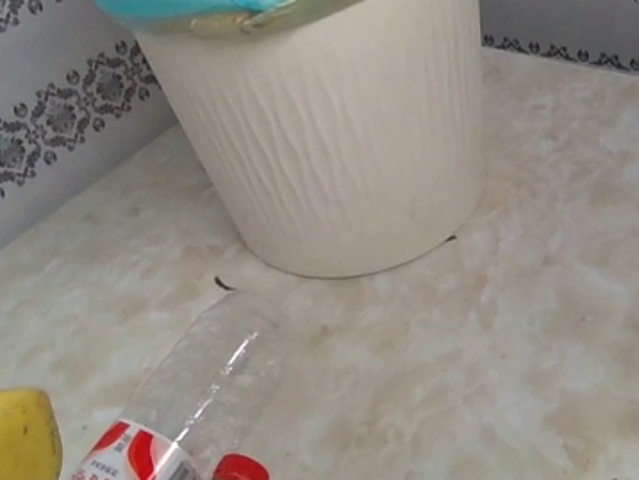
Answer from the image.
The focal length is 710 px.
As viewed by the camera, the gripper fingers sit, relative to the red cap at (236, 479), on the right.
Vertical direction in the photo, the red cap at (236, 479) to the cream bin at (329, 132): up.
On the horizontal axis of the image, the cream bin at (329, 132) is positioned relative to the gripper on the left.
